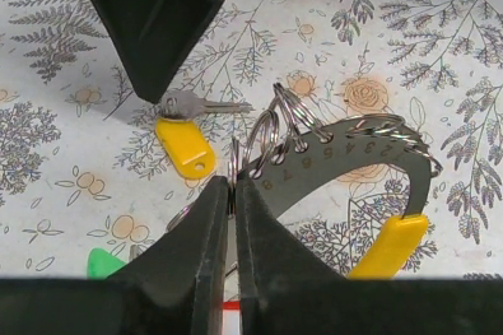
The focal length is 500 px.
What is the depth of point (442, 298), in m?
0.034
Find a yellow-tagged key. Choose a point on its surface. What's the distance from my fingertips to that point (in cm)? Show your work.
Where the fingertips would meet: pixel (229, 187), depth ≈ 14.9 cm
Yellow-tagged key: pixel (190, 150), depth ≈ 27.0 cm
Ahead = object depth - fingertip depth = 27.0 - 14.9 = 12.1 cm
Right of the fingertips ≈ -2.4 cm
Down from the fingertips ≈ -0.4 cm
Distance = √(ahead² + right² + down²) = √(12.1² + (-2.4)² + (-0.4)²) = 12.3 cm
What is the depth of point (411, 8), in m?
0.336
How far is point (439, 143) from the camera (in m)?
0.272
